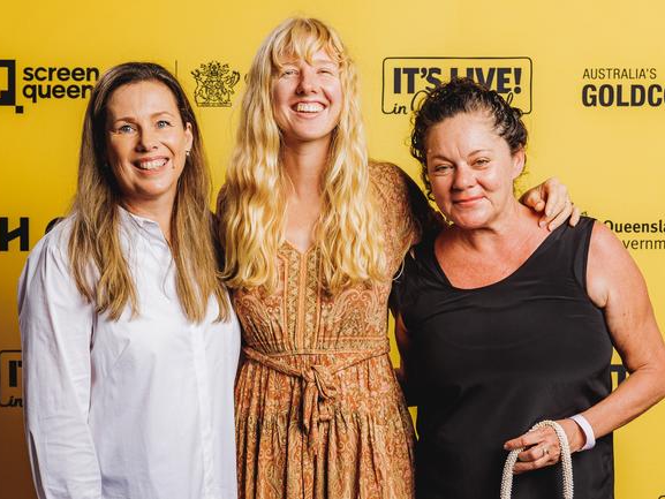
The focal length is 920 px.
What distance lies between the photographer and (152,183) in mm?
1535

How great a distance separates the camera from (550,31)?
2.55 m

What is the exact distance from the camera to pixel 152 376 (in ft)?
4.75

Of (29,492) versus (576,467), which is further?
(29,492)

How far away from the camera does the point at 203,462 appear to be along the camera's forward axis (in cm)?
152

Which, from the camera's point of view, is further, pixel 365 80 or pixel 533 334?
pixel 365 80

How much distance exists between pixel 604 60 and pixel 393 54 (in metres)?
0.58

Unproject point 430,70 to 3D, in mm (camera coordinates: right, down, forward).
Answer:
(272, -497, 2558)

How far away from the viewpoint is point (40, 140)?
8.53 ft

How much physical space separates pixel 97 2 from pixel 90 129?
117 centimetres

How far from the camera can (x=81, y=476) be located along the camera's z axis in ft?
4.64

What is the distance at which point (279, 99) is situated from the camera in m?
1.68

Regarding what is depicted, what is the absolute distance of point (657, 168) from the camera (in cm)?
256

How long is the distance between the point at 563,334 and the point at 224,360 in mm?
579

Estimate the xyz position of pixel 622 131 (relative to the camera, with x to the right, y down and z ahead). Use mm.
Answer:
(808, -327, 2568)

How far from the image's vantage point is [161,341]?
1.46m

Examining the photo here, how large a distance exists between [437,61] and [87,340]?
1469 mm

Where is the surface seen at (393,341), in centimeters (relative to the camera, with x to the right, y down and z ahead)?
(18, 27, 269)

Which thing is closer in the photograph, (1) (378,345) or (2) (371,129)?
(1) (378,345)

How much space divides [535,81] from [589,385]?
4.02 feet

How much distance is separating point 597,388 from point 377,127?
3.95 feet
